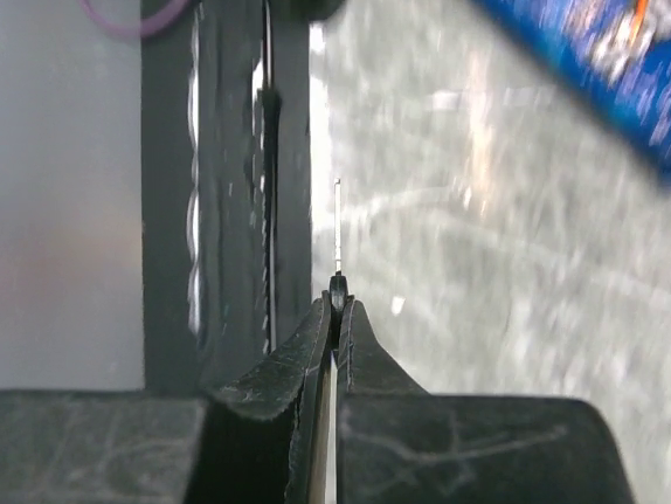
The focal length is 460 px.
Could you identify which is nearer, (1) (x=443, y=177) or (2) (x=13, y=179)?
(1) (x=443, y=177)

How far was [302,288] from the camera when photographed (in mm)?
399

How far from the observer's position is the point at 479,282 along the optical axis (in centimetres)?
37.2

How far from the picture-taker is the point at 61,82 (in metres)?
0.45

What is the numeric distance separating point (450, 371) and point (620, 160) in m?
0.22

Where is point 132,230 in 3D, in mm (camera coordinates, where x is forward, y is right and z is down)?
(423, -184, -19)

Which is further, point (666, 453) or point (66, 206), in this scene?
point (66, 206)

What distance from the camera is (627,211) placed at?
357 mm

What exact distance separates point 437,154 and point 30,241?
1.260 ft

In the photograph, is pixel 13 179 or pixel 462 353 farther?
pixel 13 179

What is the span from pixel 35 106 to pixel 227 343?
29.6 cm

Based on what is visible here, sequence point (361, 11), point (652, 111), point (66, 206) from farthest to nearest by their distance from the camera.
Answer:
1. point (66, 206)
2. point (361, 11)
3. point (652, 111)

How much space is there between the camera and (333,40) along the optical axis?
0.41 m

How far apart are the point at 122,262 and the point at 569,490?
446mm

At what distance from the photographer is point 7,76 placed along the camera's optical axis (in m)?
0.46

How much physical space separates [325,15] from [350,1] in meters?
0.03

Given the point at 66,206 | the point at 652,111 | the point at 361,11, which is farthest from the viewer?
the point at 66,206

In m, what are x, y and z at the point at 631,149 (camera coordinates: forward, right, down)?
(0.359, 0.240, -0.083)

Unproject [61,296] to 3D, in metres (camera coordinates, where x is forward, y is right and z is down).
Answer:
(0.431, -0.253, 0.041)

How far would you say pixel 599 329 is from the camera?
0.35 m

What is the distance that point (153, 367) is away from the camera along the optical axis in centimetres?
41.0

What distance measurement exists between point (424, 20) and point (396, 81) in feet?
0.19

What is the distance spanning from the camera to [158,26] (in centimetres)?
43.0
